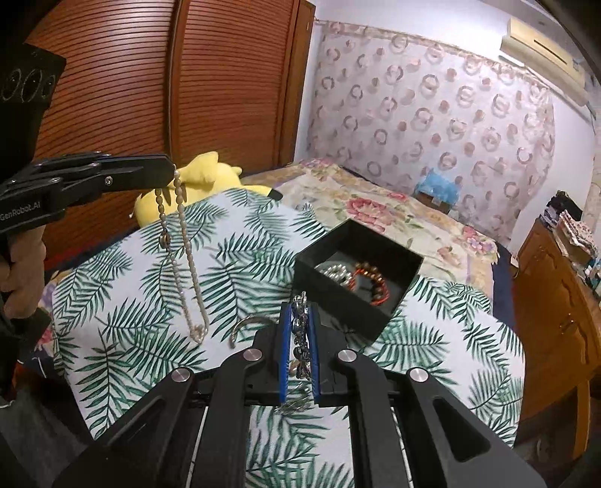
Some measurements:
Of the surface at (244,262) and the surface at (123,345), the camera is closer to the surface at (123,345).
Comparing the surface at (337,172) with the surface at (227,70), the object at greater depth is the surface at (337,172).
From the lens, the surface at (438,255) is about 36 inches away.
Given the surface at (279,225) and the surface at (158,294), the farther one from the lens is the surface at (279,225).
